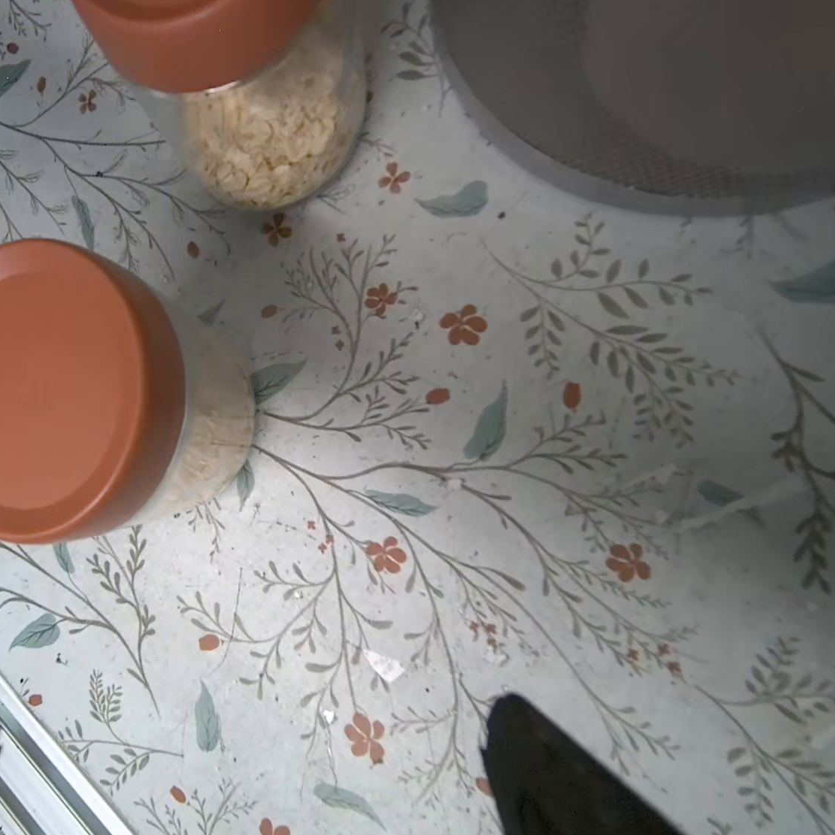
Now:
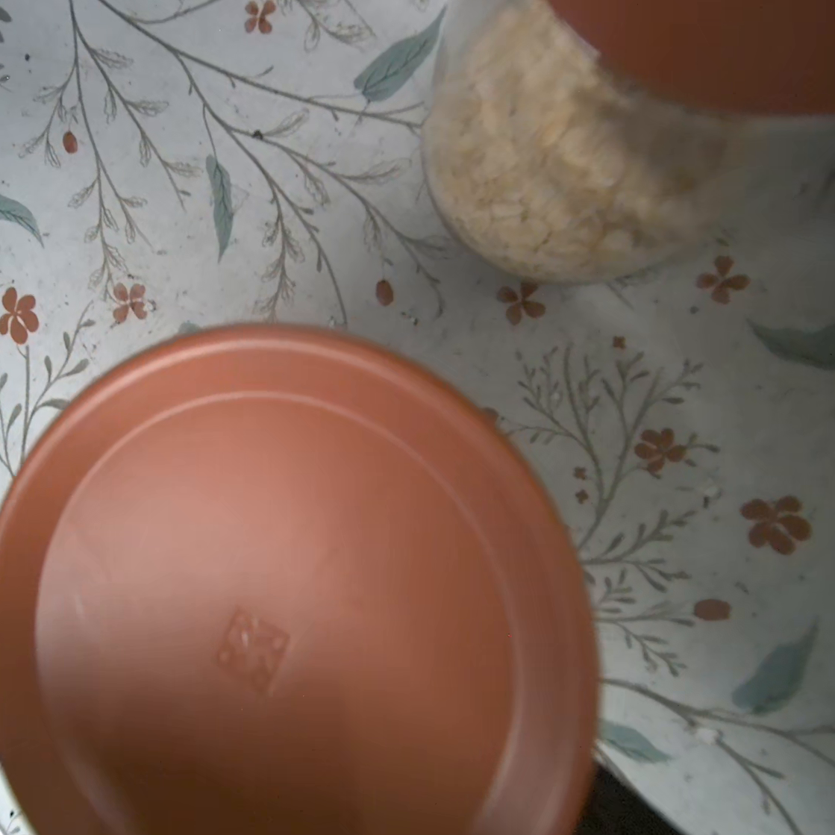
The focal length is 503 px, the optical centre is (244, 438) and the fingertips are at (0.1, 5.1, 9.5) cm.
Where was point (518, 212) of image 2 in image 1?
[229, 171]
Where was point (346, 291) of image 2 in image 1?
[170, 255]
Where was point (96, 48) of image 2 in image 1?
out of view
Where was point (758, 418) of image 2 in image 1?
[436, 260]
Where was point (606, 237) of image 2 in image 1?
[275, 170]
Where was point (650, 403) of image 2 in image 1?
[368, 270]
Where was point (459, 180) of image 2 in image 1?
[199, 164]
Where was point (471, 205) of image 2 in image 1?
[208, 177]
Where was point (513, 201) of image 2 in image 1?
[225, 165]
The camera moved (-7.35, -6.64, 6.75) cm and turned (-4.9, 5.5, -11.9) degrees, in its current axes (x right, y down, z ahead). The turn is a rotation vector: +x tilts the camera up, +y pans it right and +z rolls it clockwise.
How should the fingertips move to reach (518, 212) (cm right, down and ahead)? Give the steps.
In image 1: (229, 171)
Lens distortion: small
Without the rotation = (229, 171) rotated by (4.9, -5.5, 11.9) degrees = (242, 110)
Disparity in x = 242 - 518 = -276 px
Pixels from centre = 242 - 244 = -2 px
Depth = (focal length × move right - pixels from centre × move ahead) / disparity = (503 × (-7.35) - (-2) × 6.75) / (-276) = (-3697.05 - (-13.5)) / (-276) = -3683.55 / (-276) = 13.3 cm
Right of the camera ≈ 7.2 cm
Down from the camera ≈ -5.6 cm
Offset = (right, down, depth) - fingertips = (7.2, -5.6, 13.3) - (0.1, 5.1, 9.5) = (7.1, -10.7, 3.8) cm
Would the fingertips close on that exact spot? no
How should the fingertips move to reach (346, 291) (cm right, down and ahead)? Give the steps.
In image 1: (170, 255)
Lens distortion: small
Without the rotation = (170, 255) rotated by (4.9, -5.5, 11.9) degrees = (163, 184)
Disparity in x = 163 - 346 = -183 px
Pixels from centre = 163 - 244 = -81 px
Depth = (focal length × move right - pixels from centre × move ahead) / disparity = (503 × (-7.35) - (-81) × 6.75) / (-183) = (-3697.05 - (-546.75)) / (-183) = -3150.3 / (-183) = 17.2 cm
Right of the camera ≈ 3.5 cm
Down from the camera ≈ -4.7 cm
Offset = (right, down, depth) - fingertips = (3.5, -4.7, 17.2) - (0.1, 5.1, 9.5) = (3.4, -9.8, 7.7) cm
Would the fingertips close on that exact spot? no
